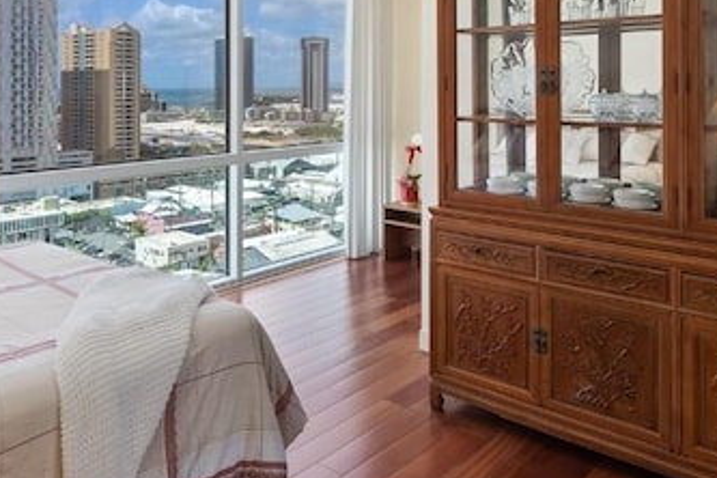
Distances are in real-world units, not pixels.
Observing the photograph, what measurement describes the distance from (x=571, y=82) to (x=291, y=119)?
112 inches

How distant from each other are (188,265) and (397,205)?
1.84 metres

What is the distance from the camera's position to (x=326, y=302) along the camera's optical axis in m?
4.76

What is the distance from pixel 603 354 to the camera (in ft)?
9.12

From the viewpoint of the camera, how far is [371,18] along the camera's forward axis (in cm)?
569

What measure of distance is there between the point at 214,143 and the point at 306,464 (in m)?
2.68

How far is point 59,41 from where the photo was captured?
3753 mm

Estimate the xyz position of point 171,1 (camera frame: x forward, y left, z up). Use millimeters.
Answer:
(4363, 1142, 1457)

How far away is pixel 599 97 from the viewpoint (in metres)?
2.89

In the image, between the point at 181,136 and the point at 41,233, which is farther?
the point at 181,136

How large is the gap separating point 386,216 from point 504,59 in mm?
2946

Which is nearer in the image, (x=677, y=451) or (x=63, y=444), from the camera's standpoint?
(x=63, y=444)

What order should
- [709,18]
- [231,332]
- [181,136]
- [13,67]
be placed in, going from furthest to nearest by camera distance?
[181,136]
[13,67]
[709,18]
[231,332]

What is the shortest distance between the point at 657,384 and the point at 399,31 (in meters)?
4.03

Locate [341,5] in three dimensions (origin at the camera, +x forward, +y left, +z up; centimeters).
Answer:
(563, 14, 178)

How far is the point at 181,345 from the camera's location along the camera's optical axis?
75.1 inches

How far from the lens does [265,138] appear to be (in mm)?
5229

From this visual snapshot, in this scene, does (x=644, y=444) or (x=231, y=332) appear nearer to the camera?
(x=231, y=332)

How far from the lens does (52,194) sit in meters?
3.85

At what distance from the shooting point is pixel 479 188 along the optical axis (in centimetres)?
316

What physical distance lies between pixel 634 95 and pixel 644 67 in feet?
0.33

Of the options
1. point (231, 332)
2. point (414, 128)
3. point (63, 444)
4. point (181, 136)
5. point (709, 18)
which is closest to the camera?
point (63, 444)

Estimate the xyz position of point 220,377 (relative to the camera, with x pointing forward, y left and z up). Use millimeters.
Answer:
(2058, 388, -387)
